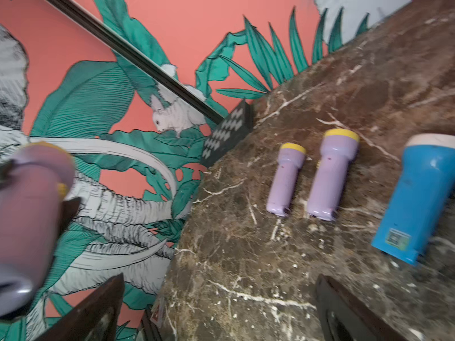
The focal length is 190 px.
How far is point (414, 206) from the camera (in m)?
0.183
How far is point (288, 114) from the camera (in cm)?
45.8
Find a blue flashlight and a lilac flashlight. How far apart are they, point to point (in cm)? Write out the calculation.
Blue flashlight: pixel (440, 157), depth: about 17.6 cm
Lilac flashlight: pixel (341, 140), depth: about 26.7 cm
Gap across the image: about 4.4 cm
Depth gap = 26.7 - 17.6 = 9.1 cm
Total distance = sqrt(gap across the image^2 + depth gap^2) = sqrt(4.4^2 + 9.1^2) = 10.1 cm
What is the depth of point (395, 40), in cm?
31.1
